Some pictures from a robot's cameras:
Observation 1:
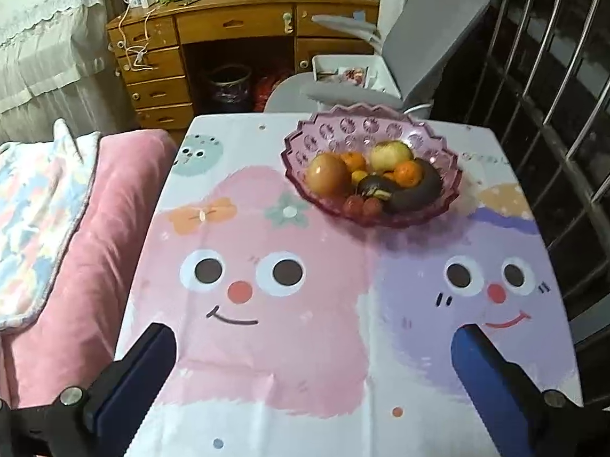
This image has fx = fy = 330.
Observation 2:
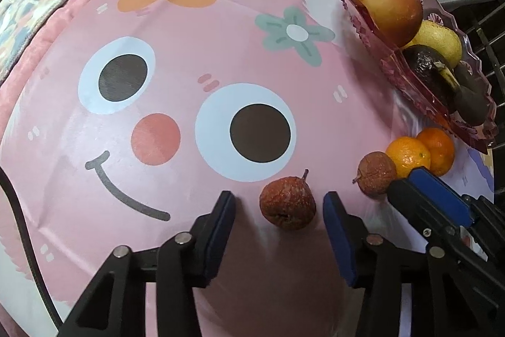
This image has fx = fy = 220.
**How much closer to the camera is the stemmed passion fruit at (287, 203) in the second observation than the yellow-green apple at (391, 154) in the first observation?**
37.3 cm

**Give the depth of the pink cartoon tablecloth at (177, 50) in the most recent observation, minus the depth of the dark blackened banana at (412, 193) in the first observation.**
-28.7 cm

